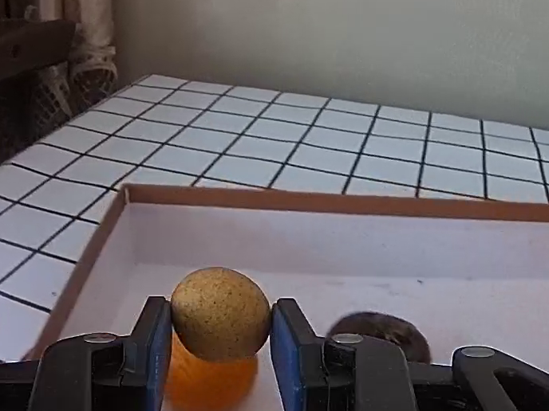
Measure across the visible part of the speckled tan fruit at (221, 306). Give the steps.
True size ~ 2.4 cm
Endpoints: (221, 268), (221, 361)
Size in the image = 361 - 268 = 93 px
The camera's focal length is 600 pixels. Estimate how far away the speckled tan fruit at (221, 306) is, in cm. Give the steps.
Distance from the camera = focal length * true size / size in the image = 600 * 2.4 / 93 = 15.5 cm
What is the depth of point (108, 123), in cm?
50.0
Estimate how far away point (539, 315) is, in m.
0.259
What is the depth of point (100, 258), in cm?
25.2
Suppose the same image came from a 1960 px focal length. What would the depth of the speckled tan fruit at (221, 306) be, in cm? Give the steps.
Distance from the camera = focal length * true size / size in the image = 1960 * 2.4 / 93 = 50.6 cm
